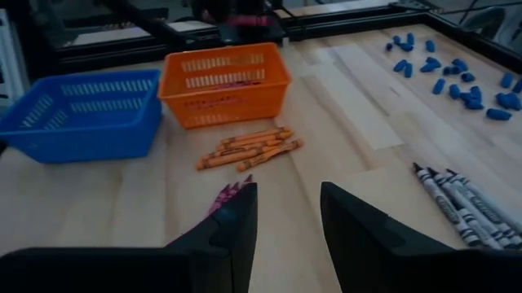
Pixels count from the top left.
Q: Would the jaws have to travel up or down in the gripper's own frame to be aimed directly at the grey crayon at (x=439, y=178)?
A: down
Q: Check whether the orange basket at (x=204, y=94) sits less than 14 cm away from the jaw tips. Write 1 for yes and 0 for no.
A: 0
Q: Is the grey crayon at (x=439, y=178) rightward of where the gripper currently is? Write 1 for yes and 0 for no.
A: 1
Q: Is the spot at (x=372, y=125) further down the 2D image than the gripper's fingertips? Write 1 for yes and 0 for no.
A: 0
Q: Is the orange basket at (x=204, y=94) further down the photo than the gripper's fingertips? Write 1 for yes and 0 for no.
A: 0
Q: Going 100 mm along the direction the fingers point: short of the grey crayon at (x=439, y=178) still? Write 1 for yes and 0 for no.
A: 1
